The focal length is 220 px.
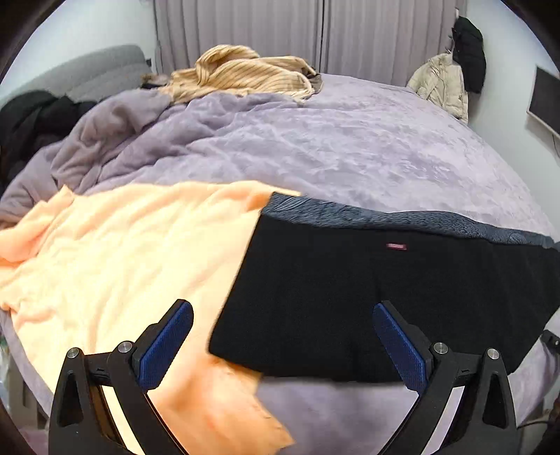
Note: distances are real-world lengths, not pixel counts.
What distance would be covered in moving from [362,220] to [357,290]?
0.079 meters

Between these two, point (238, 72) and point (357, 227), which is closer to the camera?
point (357, 227)

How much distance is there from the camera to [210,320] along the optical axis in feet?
0.516

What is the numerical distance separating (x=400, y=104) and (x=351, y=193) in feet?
2.497

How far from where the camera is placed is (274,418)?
0.112m

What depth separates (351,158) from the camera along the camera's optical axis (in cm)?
33.7

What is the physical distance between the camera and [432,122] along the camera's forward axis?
0.572 meters

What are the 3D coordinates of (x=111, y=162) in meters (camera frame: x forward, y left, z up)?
(0.327, 0.355, 0.158)

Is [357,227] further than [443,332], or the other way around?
[357,227]

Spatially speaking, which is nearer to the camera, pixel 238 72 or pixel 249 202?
pixel 249 202

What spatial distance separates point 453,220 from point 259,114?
46.7 centimetres

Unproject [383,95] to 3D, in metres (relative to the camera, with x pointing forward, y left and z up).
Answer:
(0.754, -0.470, 0.661)

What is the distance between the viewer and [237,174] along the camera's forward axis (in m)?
0.303

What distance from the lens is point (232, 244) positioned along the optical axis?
215 millimetres

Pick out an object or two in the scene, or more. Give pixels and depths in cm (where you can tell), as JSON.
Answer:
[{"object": "peach fleece blanket", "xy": [116, 245], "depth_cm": 20.9}, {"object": "grey padded headboard", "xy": [104, 66]}, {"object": "cream jacket", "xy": [441, 83]}, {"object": "lilac bedspread", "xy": [368, 147], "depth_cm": 36.7}, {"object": "rumpled lilac blanket", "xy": [147, 139], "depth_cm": 34.0}, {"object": "black pants", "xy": [368, 298], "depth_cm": 16.6}]

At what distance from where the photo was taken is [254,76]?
60.7cm

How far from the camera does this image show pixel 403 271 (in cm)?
18.1

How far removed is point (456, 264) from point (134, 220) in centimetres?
39.8
